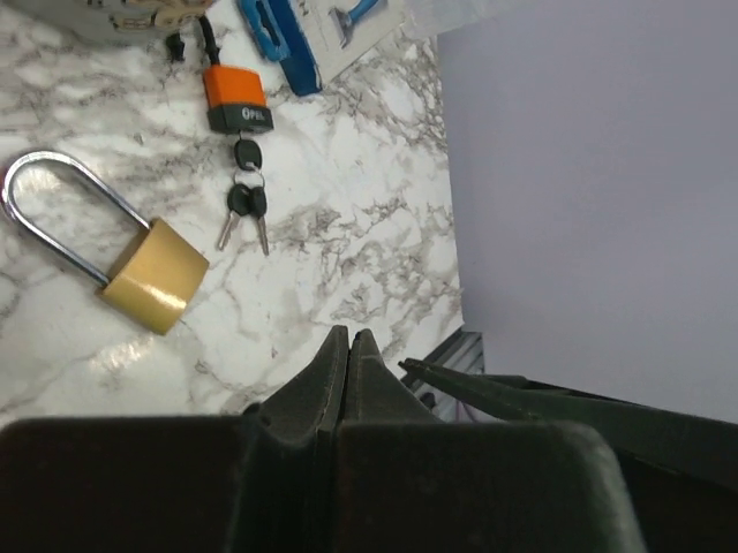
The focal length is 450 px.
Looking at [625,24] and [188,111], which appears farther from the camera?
[625,24]

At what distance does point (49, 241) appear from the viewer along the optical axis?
0.221 metres

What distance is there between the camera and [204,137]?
0.308 metres

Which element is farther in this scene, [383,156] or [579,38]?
[579,38]

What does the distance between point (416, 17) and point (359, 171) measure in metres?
0.224

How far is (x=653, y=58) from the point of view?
1.836ft

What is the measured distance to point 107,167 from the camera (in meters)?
0.253

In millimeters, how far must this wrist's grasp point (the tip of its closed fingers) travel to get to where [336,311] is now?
291

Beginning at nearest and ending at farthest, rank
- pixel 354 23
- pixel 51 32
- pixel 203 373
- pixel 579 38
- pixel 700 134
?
pixel 51 32
pixel 203 373
pixel 354 23
pixel 700 134
pixel 579 38

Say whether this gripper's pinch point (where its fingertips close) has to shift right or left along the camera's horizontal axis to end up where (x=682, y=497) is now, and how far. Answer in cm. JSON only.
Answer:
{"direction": "right", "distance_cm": 10.8}

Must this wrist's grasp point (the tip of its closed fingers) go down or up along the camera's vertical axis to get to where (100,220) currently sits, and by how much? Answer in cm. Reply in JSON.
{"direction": "up", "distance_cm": 5.3}

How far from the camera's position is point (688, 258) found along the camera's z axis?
58.3 cm

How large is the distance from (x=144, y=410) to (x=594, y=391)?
637mm

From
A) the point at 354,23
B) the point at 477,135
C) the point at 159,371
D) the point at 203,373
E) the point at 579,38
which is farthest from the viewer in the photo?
the point at 477,135

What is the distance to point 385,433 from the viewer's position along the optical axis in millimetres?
33

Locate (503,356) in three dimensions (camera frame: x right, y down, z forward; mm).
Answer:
(218, 124, 750)

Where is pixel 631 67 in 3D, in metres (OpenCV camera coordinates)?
(0.332, -0.275, 0.573)

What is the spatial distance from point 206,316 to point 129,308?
0.208 ft

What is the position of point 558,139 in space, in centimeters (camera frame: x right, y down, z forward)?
(26.3, -20.0, 63.3)

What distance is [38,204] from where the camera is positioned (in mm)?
224

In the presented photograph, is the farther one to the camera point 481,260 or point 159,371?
point 481,260

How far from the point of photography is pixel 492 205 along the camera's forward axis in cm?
69.8

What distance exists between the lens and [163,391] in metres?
0.282

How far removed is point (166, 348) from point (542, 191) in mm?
560

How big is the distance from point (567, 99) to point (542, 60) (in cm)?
6.6

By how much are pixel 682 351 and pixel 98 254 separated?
69.0 centimetres

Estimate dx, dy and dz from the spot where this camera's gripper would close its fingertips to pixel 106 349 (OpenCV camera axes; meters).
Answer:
(-0.143, 0.019, 0.103)
